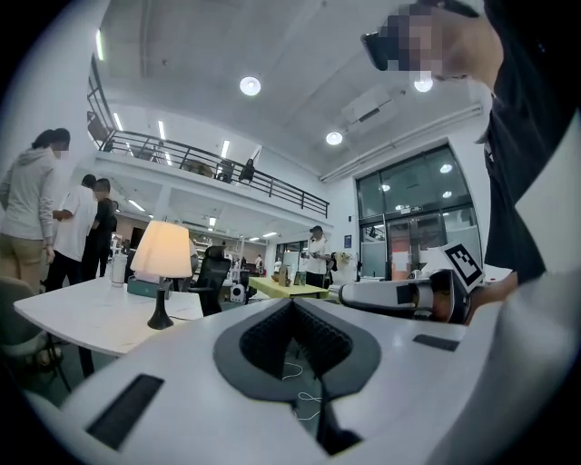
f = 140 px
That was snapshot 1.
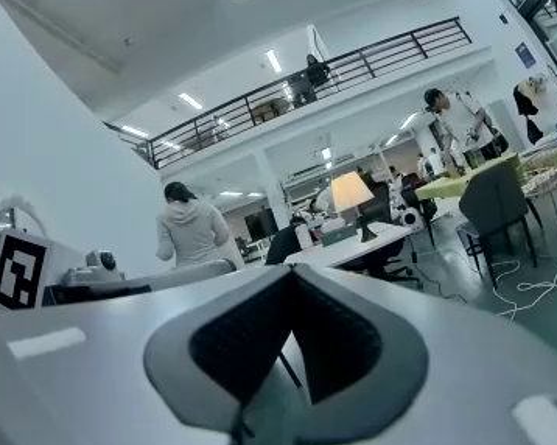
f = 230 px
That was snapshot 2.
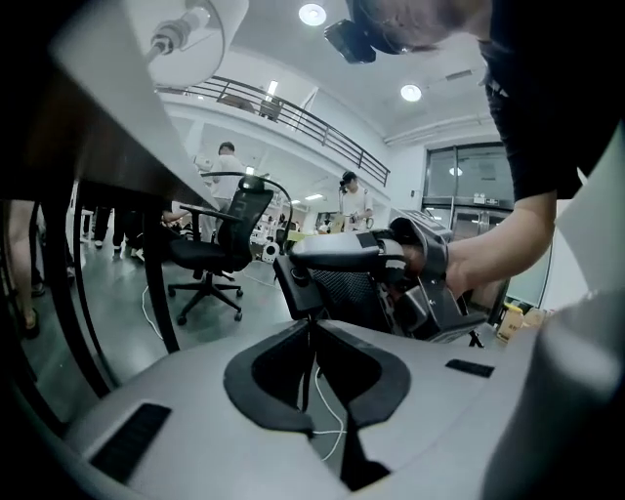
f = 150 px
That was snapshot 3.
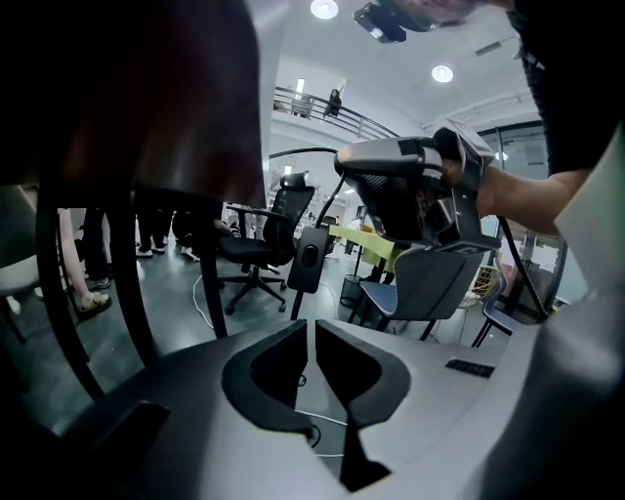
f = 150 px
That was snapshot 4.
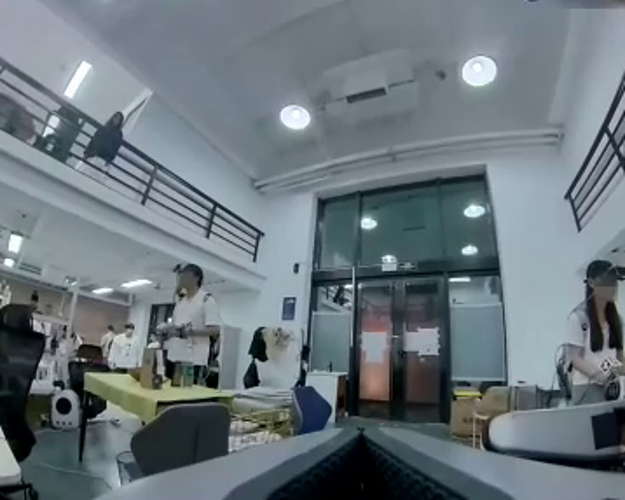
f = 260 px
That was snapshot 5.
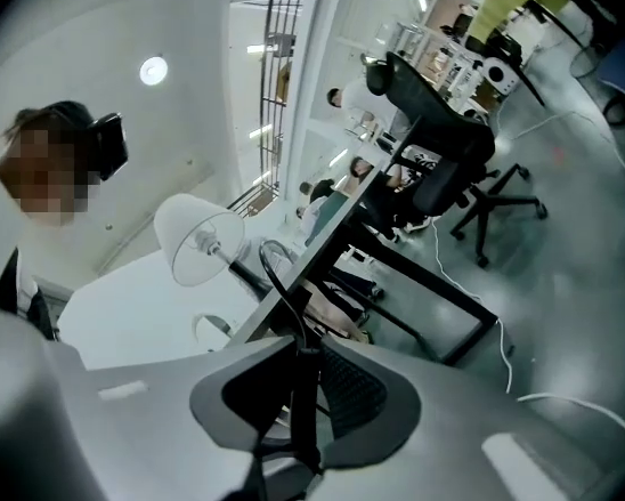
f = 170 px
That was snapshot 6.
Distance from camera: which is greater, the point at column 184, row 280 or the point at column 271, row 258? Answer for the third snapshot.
The point at column 271, row 258

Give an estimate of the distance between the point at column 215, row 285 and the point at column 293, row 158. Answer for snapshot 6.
299cm

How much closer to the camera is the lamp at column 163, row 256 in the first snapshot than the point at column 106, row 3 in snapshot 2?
250cm

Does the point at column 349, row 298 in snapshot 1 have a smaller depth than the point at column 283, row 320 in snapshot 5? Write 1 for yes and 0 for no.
1

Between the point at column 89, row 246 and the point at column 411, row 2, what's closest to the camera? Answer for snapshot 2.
The point at column 89, row 246

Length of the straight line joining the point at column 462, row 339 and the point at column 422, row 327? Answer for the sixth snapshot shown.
31cm

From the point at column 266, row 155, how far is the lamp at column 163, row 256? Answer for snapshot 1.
485cm

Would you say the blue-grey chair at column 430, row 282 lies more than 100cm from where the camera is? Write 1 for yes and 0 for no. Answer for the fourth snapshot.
0

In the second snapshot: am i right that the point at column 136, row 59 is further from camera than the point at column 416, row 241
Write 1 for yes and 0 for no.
1

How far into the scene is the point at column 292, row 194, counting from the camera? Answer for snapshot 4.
126cm

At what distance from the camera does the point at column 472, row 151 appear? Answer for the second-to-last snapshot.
437cm

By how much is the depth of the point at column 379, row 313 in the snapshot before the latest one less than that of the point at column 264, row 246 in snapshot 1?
319cm

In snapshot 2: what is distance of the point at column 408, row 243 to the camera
324cm

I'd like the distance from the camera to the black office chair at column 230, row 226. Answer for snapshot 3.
81cm

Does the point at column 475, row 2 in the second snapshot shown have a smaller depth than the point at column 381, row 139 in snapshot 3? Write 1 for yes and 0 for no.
1

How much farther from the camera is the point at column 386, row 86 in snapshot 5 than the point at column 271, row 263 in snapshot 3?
69cm

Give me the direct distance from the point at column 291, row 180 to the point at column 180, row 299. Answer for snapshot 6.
345cm

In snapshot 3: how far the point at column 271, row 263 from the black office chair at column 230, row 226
209cm

